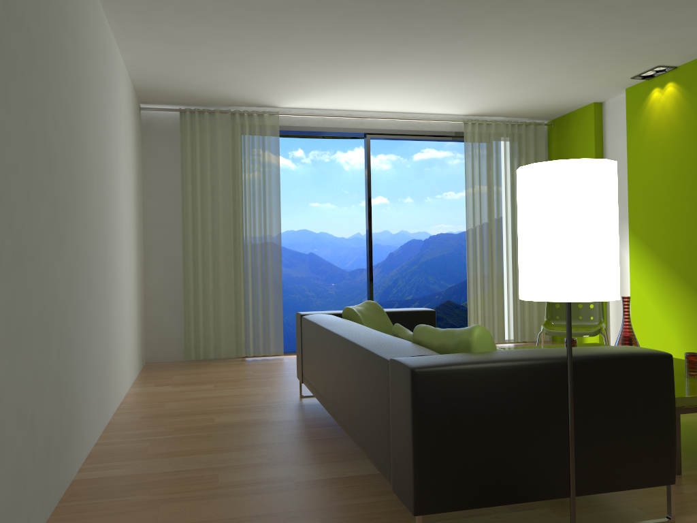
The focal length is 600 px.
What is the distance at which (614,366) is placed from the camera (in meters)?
2.12

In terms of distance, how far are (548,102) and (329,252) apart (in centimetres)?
721

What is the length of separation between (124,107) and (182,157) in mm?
1307

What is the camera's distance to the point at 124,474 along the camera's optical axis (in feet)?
9.27

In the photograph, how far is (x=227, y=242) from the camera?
625 centimetres

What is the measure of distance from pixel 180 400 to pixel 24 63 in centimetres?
282

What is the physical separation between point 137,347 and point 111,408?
5.07ft

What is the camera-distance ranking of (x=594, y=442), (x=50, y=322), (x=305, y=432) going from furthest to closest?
(x=305, y=432) > (x=50, y=322) > (x=594, y=442)

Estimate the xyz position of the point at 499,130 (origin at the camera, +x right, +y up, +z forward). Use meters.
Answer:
(1.75, 1.52, 6.99)

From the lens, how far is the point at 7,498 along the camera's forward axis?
1.87 meters

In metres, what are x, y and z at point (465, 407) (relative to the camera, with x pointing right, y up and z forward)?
(0.39, -0.48, 1.98)

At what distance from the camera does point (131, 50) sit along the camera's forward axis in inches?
182

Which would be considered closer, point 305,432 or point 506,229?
point 305,432

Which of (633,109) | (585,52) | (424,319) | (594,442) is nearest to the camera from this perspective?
(594,442)

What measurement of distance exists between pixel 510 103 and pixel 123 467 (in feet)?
17.1

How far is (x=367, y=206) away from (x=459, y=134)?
138 cm

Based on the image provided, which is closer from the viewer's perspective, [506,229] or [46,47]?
[46,47]

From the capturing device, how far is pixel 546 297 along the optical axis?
1707 mm

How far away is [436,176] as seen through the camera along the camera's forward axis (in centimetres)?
1296

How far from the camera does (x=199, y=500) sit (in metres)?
2.49

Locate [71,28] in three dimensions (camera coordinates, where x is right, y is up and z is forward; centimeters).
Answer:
(-134, 113, 293)

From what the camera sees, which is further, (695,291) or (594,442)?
(695,291)

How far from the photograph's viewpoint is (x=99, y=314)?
11.6ft
